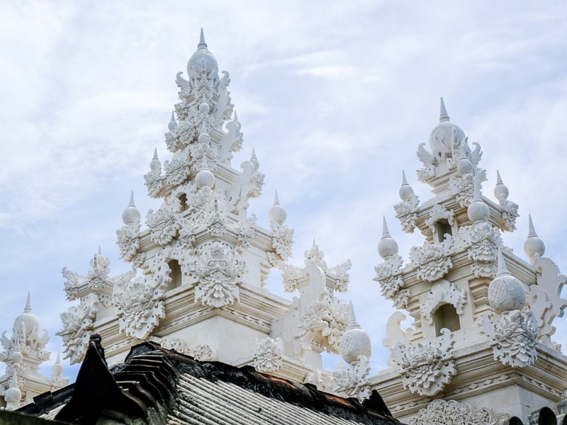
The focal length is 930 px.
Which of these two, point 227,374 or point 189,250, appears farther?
point 189,250

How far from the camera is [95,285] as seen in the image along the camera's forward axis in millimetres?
30511

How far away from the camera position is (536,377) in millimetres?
20422

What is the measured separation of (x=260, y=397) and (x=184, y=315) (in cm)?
1681

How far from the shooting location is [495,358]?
19.9 meters

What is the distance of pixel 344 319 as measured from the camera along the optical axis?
2772 centimetres

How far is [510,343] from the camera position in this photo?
19630 mm

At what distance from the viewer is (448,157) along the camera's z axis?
26.6 metres

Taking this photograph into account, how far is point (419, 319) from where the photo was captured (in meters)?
24.6

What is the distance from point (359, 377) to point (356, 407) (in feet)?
29.9

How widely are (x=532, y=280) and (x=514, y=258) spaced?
1.17 metres

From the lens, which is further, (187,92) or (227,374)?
(187,92)

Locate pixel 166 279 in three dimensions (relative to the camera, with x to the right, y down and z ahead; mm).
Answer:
(-3529, 2015, 27892)

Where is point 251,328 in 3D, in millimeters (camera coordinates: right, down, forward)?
(-946, 3396, 27208)

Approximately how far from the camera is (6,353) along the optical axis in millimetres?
32121

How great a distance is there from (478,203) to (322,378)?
656cm

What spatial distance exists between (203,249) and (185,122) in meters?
7.20

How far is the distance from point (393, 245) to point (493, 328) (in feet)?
18.4

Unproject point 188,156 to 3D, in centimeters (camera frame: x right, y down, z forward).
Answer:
(-323, -192, 3166)

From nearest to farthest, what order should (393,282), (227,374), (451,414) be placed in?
(227,374) → (451,414) → (393,282)

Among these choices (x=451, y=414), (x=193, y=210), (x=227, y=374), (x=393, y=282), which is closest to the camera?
(x=227, y=374)

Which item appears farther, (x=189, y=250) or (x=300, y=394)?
(x=189, y=250)

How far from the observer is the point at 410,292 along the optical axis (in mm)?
24674
